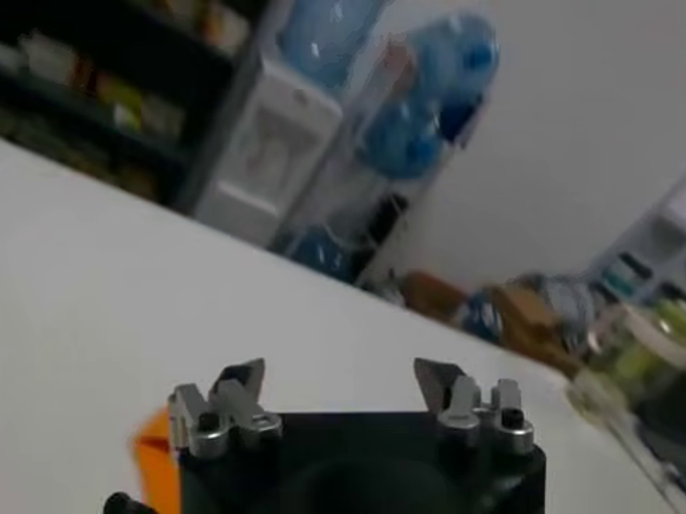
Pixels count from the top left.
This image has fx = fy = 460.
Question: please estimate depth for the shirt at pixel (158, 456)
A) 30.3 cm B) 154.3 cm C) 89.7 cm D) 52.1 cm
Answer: A

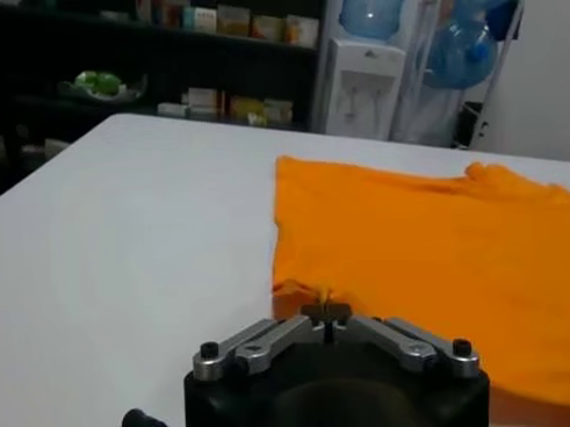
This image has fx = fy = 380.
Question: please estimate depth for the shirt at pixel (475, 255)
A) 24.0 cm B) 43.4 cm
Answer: B

